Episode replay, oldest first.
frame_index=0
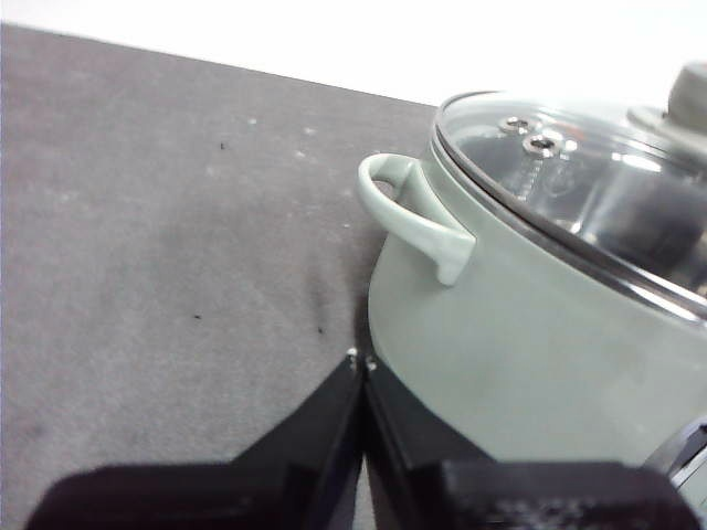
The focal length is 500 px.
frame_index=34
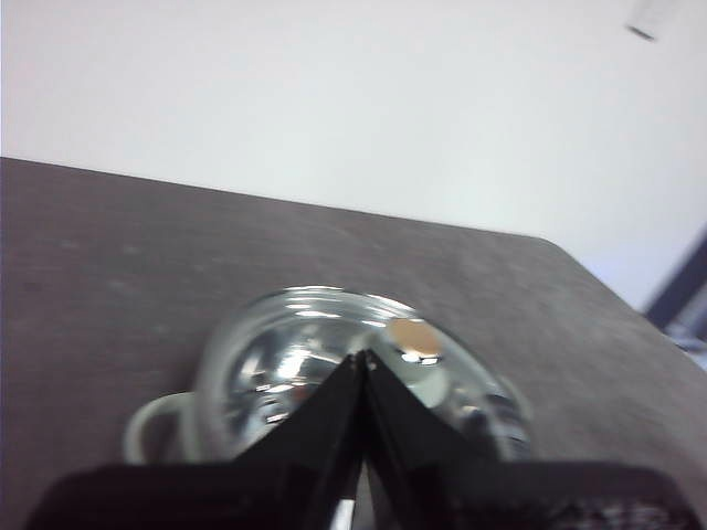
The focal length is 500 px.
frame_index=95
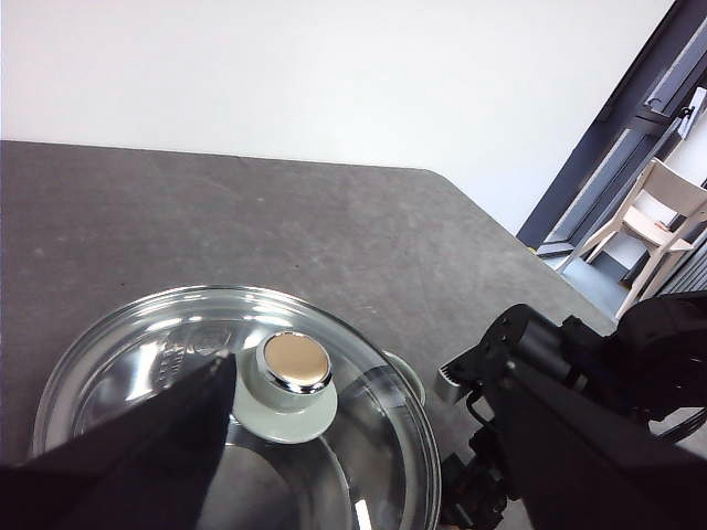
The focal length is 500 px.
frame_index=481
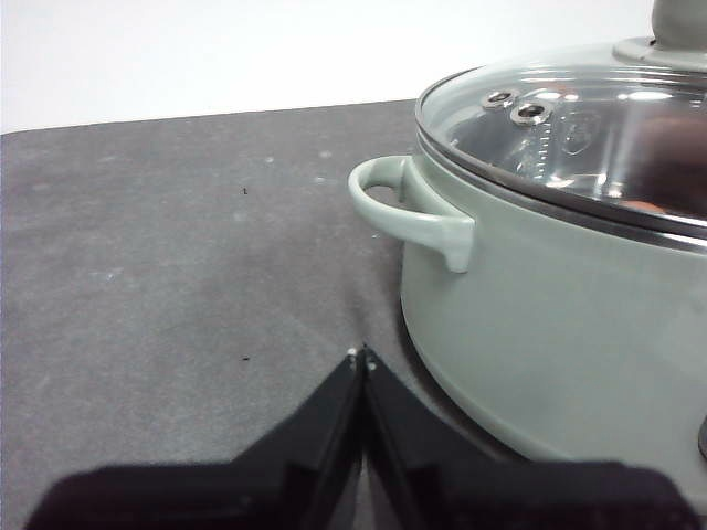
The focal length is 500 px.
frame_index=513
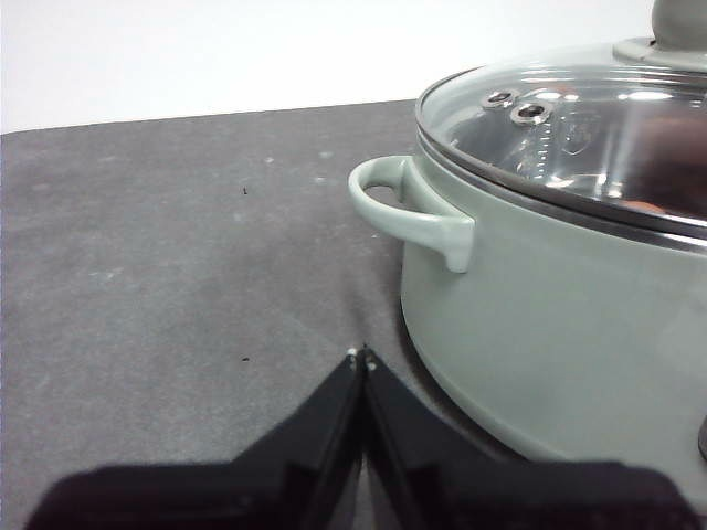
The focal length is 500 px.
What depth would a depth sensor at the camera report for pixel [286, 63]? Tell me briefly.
About 28.7 inches from the camera.
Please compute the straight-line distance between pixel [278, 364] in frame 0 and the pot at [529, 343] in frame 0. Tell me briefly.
Roughly 5.7 inches in a straight line.
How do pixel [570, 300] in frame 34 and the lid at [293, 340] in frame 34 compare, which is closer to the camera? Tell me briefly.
The lid at [293, 340] in frame 34 is closer to the camera.
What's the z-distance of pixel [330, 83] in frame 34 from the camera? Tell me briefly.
That's 31.3 inches.
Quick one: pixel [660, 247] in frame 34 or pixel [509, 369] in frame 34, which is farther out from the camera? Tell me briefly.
It would be pixel [660, 247] in frame 34.
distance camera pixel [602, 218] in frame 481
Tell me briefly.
Its depth is about 6.3 inches.
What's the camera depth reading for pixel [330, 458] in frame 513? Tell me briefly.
About 3.2 inches from the camera.
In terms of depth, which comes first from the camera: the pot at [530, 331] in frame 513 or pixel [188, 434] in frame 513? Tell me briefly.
The pot at [530, 331] in frame 513 is closer.
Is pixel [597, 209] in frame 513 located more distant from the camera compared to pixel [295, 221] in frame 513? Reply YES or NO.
NO
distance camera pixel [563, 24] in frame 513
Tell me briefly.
I'd say 30.8 inches.
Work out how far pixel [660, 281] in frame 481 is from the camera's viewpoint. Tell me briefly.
It's about 6.2 inches away.
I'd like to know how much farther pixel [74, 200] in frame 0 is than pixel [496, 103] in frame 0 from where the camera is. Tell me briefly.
Roughly 2.6 inches farther from the camera.
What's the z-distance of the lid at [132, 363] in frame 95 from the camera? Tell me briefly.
12.5 inches or so.
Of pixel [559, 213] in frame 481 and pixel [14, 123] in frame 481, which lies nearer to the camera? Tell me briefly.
Pixel [559, 213] in frame 481.
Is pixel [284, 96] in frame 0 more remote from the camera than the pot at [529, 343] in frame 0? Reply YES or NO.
YES
